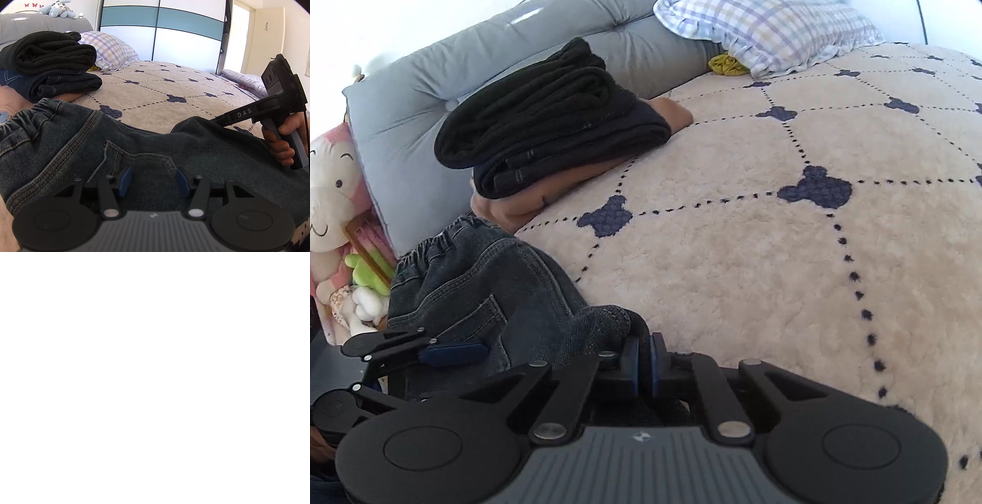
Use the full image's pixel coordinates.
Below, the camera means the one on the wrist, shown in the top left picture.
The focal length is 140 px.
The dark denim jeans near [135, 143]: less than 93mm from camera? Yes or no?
no

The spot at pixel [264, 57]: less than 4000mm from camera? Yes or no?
yes

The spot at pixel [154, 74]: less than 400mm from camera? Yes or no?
no

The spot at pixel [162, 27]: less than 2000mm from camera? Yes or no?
yes

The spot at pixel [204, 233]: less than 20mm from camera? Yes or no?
no

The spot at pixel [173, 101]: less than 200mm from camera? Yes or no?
no

